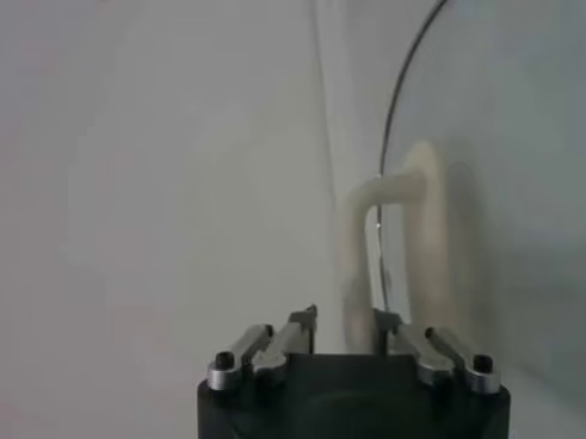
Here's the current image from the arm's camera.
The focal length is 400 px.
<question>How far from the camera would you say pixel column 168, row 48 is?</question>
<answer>20.5 inches</answer>
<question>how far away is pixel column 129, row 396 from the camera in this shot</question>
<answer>18.5 inches</answer>
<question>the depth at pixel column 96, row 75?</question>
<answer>19.8 inches</answer>
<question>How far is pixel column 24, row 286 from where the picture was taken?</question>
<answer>18.3 inches</answer>
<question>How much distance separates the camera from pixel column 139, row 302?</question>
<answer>19.0 inches</answer>
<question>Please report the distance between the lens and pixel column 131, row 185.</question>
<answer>19.5 inches</answer>
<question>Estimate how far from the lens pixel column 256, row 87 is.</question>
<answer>20.9 inches</answer>
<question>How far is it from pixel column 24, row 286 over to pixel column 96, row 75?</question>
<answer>10.3 inches</answer>
